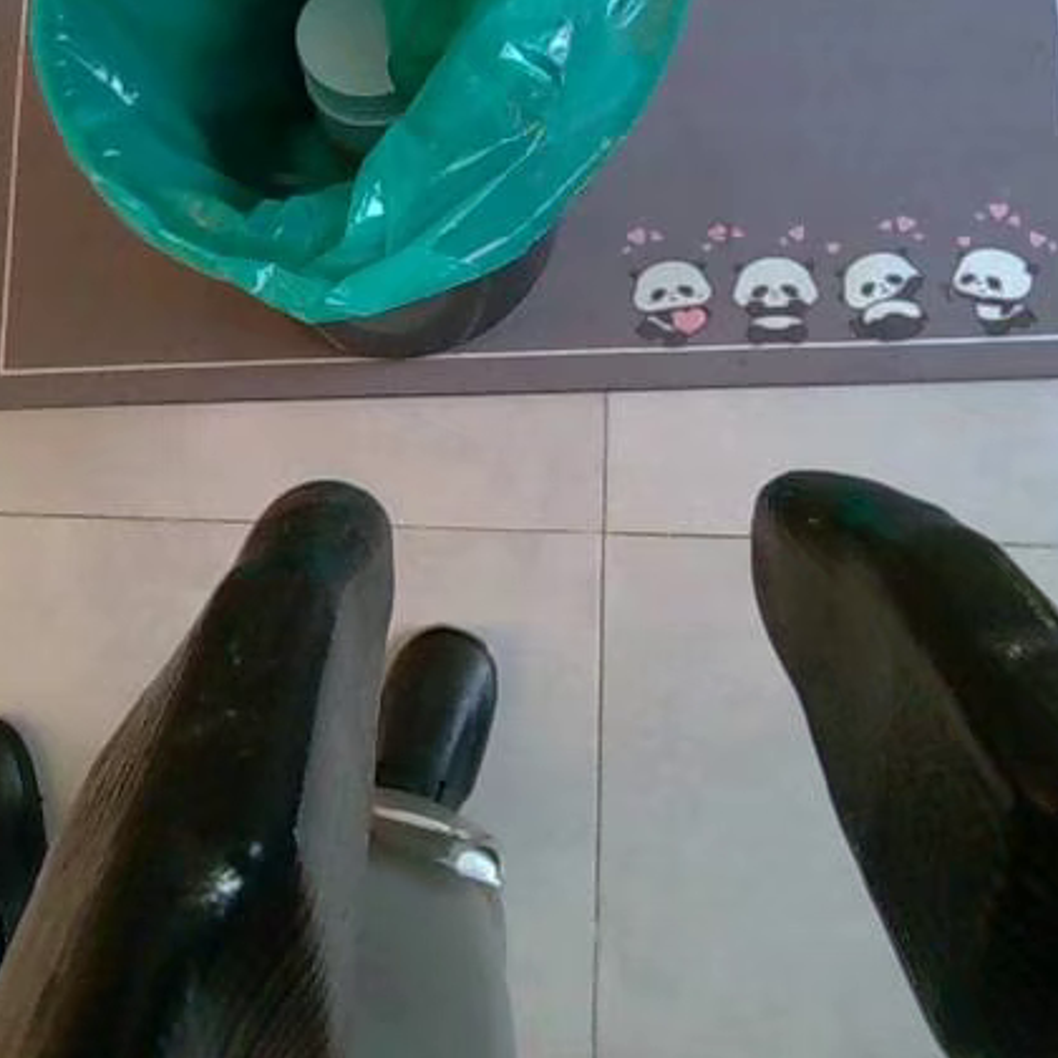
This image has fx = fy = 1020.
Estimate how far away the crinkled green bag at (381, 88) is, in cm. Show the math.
True size ≈ 24.5 cm
Edges: (44, 88), (651, 88)
Apparent size = 651 − 44 = 607 px
Distance = focal length × true size ÷ apparent size = 1020 × 24.5 ÷ 607 = 41.2 cm
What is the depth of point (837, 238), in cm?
62.8
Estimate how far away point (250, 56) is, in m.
0.549
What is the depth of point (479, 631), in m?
0.627
